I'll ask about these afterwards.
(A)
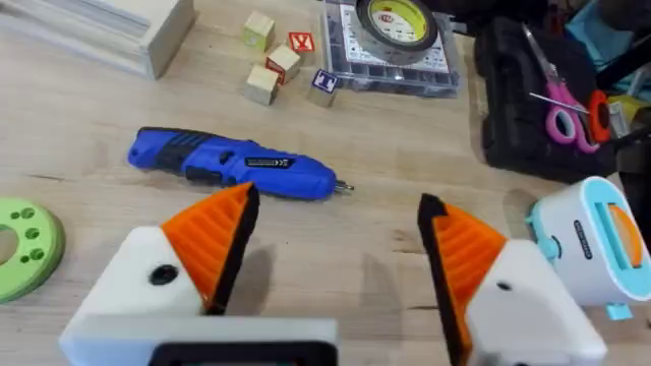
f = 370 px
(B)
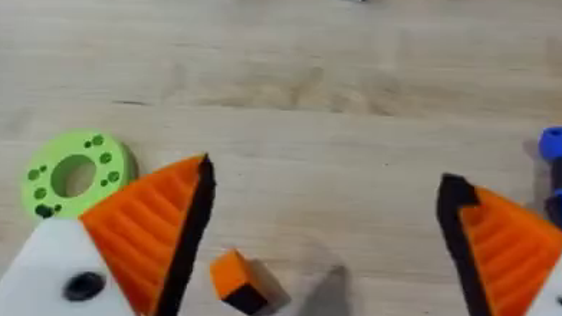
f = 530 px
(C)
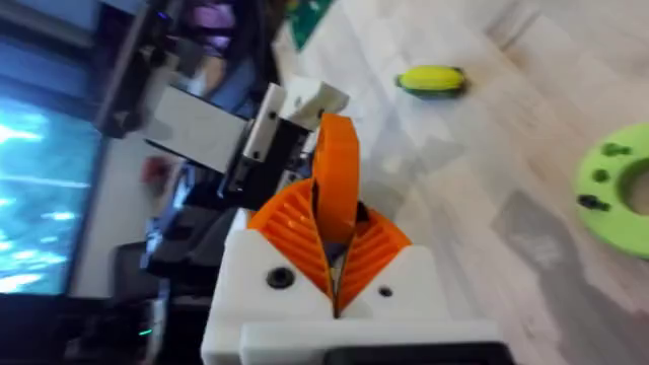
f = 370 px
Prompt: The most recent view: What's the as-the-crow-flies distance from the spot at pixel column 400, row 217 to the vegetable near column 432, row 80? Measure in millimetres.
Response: 158

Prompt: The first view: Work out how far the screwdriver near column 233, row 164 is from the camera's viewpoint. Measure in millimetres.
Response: 366

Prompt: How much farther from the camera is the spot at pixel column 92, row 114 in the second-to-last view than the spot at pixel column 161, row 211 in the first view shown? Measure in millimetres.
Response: 118

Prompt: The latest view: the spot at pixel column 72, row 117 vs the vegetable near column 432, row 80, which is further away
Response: spot at pixel column 72, row 117

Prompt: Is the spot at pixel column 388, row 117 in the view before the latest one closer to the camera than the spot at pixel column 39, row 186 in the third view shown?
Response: Yep

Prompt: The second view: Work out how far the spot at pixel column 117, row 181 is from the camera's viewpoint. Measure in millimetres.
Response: 434

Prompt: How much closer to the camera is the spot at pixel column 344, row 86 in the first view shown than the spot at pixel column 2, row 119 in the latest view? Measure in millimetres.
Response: 2264

